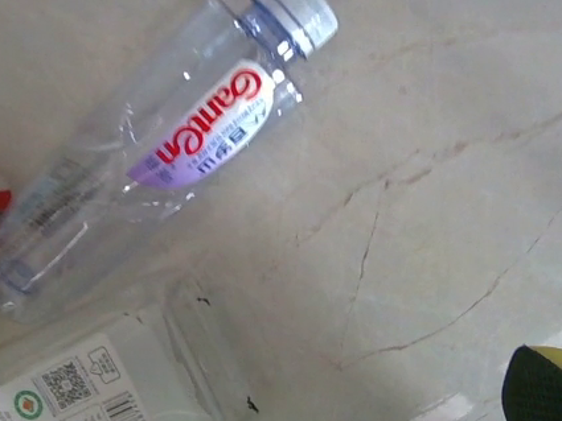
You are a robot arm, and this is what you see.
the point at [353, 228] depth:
9.2 in.
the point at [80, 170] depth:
8.0 in.
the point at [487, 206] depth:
8.8 in.
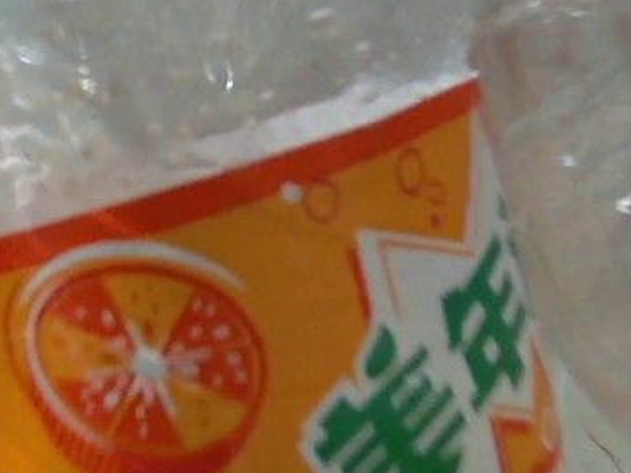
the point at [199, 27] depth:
3.3 in.
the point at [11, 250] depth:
1.5 in.
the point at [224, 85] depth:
3.4 in.
